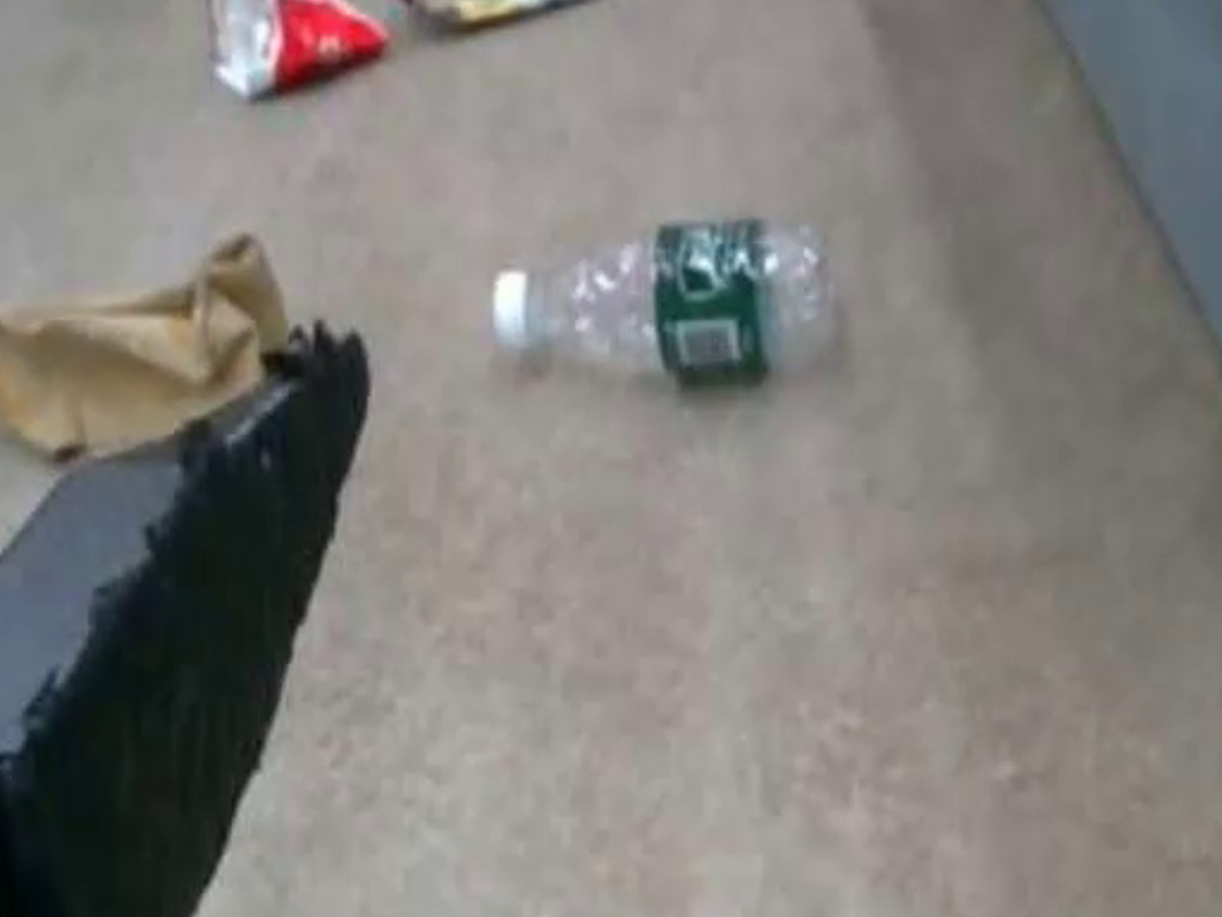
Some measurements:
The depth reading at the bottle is 22.9 inches.
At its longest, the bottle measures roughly 7.0 inches.
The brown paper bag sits 25.1 inches from the camera.
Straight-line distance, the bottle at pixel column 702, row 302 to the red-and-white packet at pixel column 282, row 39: 18.2 inches.
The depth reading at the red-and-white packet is 34.1 inches.
